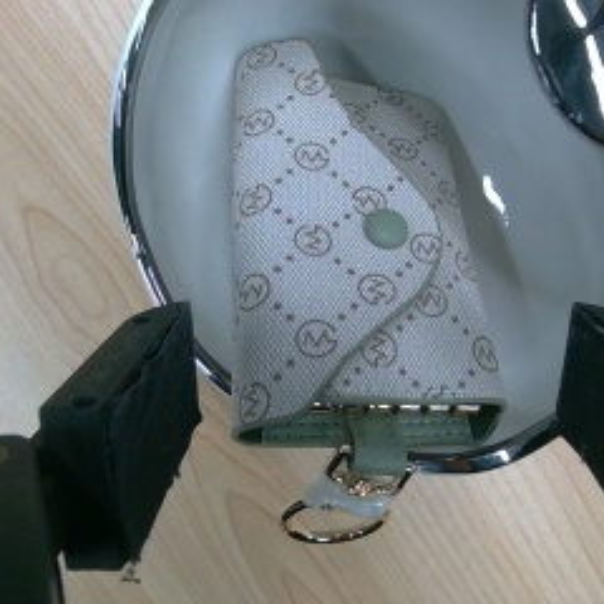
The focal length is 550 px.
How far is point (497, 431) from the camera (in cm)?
12.5
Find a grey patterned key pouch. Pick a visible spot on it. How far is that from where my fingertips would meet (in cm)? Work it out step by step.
Where the fingertips would meet: pixel (374, 333), depth: about 11.2 cm
Grey patterned key pouch: pixel (366, 373), depth: about 11.6 cm
Forward = object depth - fingertip depth = 11.6 - 11.2 = 0.4 cm
Right of the fingertips: about -0.1 cm
Down from the fingertips: about 0.9 cm
Distance = sqrt(forward^2 + right^2 + down^2) = sqrt(0.4^2 + (-0.1)^2 + 0.9^2) = 1.0 cm
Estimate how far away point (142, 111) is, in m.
0.114
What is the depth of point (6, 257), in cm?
18.6
